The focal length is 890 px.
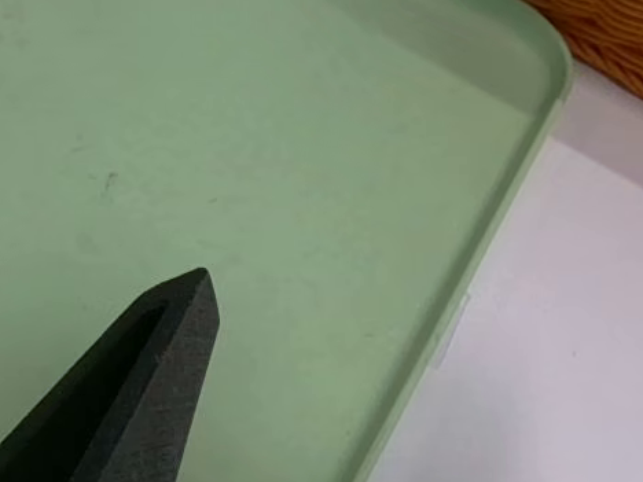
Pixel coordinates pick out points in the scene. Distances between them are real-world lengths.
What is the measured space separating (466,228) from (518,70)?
82 millimetres

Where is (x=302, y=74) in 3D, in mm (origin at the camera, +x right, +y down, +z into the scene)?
(-5, -57, 320)

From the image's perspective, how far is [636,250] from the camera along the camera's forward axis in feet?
1.002

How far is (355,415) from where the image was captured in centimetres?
24.9

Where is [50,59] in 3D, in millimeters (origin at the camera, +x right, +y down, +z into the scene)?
(-82, -55, 304)

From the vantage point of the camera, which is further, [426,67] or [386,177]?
[426,67]

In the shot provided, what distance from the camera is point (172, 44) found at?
12.48 inches

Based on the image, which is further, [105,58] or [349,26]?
[349,26]

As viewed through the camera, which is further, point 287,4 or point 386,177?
point 287,4

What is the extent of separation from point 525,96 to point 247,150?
109 millimetres

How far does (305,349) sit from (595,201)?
127mm

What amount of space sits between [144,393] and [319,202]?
197 mm

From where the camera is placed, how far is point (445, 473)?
0.245 m

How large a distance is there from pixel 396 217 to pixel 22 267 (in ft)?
0.362

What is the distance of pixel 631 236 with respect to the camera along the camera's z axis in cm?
30.9

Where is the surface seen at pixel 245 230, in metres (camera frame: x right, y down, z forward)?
(-0.022, -0.003, 0.279)

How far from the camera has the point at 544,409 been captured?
26.2cm

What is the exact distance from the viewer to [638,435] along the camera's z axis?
261 mm

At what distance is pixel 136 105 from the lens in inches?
11.79

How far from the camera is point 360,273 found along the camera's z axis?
27.7cm
